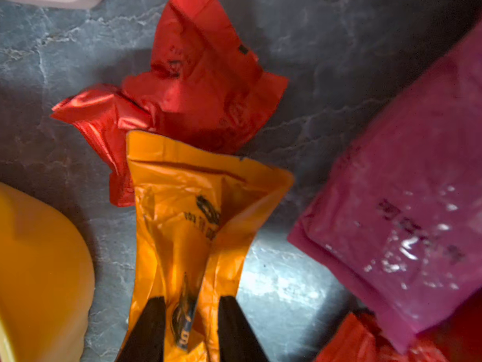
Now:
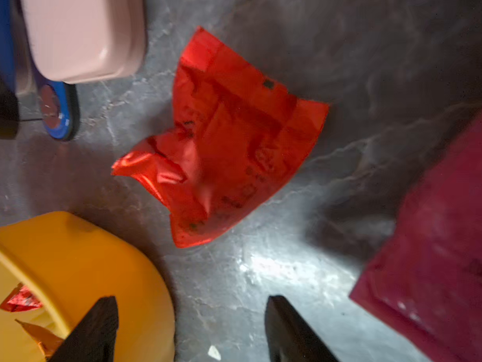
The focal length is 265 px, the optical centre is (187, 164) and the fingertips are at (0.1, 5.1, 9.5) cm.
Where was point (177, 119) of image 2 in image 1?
[159, 58]
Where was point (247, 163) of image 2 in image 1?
[221, 115]
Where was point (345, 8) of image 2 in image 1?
[309, 5]
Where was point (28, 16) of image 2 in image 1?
out of view
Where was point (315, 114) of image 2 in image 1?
[277, 86]
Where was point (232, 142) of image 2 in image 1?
[211, 93]
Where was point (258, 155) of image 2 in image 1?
[231, 110]
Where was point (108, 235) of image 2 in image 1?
[18, 192]
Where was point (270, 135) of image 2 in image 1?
[241, 95]
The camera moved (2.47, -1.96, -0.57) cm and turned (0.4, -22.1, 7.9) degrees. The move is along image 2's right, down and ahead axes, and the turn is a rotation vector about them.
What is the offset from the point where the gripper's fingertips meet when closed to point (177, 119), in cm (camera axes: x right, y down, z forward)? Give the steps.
In image 1: (159, 58)
Lens distortion: small
Without the rotation = (159, 58) rotated by (-0.4, 22.1, -7.9) degrees = (248, 55)
Parallax in x = 248 − 177 = 71 px
Pixels from centre = 248 − 187 = 61 px
Depth = (focal length × move right − pixels from centre × move ahead) / parallax = (265 × 2.47 − 61 × (-0.57)) / 71 = (654.55 − (-34.77)) / 71 = 689.32 / 71 = 9.7 cm
Right of the camera = (x − centre x) × depth / focal length = (177 − 187) × 9.7 / 265 = -0.4 cm
Down from the camera = (y − centre y) × depth / focal length = (119 − 164) × 9.7 / 265 = -1.6 cm
Offset = (right, down, depth) − fingertips = (-0.4, -1.6, 9.7) − (0.1, 5.1, 9.5) = (-0.5, -6.7, 0.2) cm
Between the fingers? no
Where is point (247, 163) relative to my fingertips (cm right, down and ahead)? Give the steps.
In image 1: (221, 115)
Lens distortion: small
Without the rotation = (221, 115) rotated by (-0.4, 22.1, -7.9) degrees = (327, 98)
Parallax in x = 327 − 247 = 80 px
Pixels from centre = 327 − 187 = 140 px
Depth = (focal length × move right − pixels from centre × move ahead) / parallax = (265 × 2.47 − 140 × (-0.57)) / 80 = (654.55 − (-79.8)) / 80 = 734.35 / 80 = 9.2 cm
Right of the camera = (x − centre x) × depth / focal length = (247 − 187) × 9.2 / 265 = 2.1 cm
Down from the camera = (y − centre y) × depth / focal length = (163 − 164) × 9.2 / 265 = 0.0 cm
Offset = (right, down, depth) − fingertips = (2.1, 0.0, 9.2) − (0.1, 5.1, 9.5) = (2.0, -5.1, -0.3) cm
Between the fingers? no
